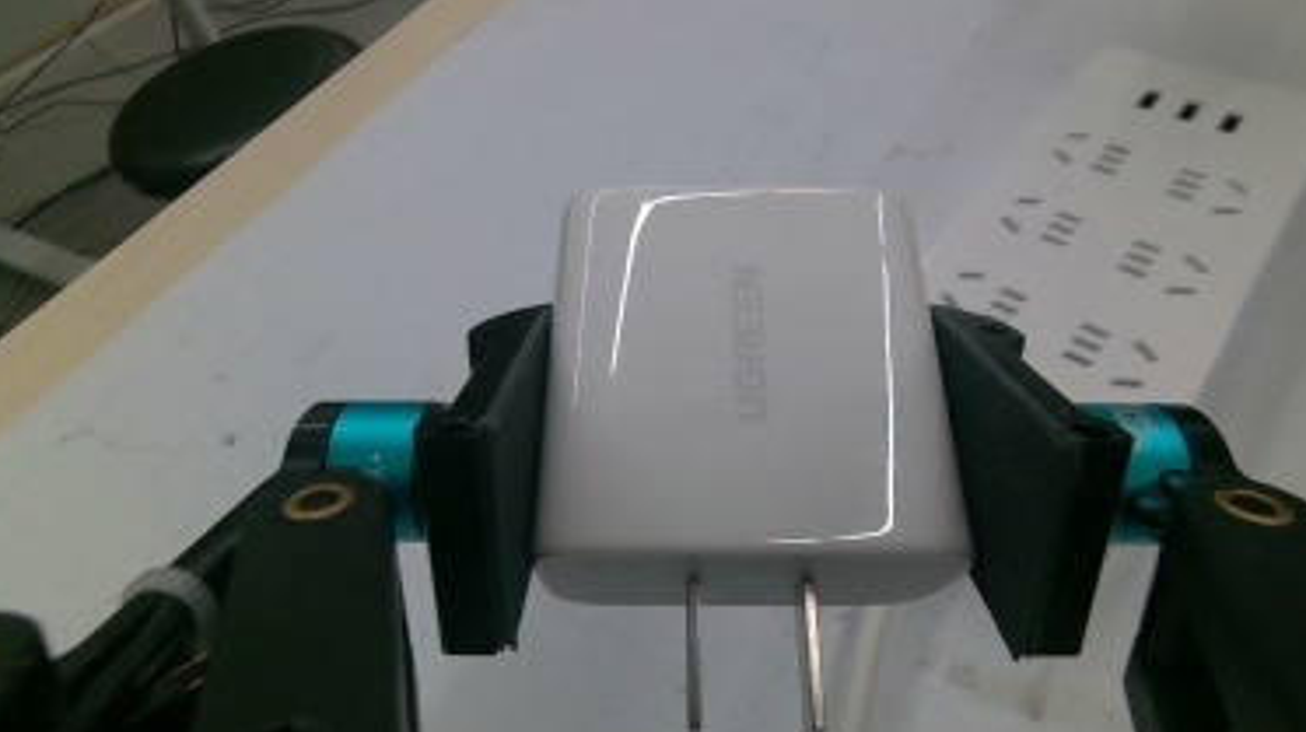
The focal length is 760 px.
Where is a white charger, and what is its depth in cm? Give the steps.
Position in the image: (747, 478)
Opposite edges: (544, 462), (954, 462)
Apparent size = 954 - 544 = 410 px
Actual size: about 4.2 cm
Depth = focal length * actual size / apparent size = 760 * 4.2 / 410 = 7.8 cm
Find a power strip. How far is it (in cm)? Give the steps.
Position in the image: (1108, 246)
Opposite edges: (1016, 154), (1255, 279)
Apparent size = sqrt((1255 - 1016)^2 + (279 - 154)^2) = 270 px
Actual size: about 8.5 cm
Depth = focal length * actual size / apparent size = 760 * 8.5 / 270 = 23.9 cm
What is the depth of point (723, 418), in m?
0.078
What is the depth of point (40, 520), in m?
0.266
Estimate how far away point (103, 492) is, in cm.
27.0
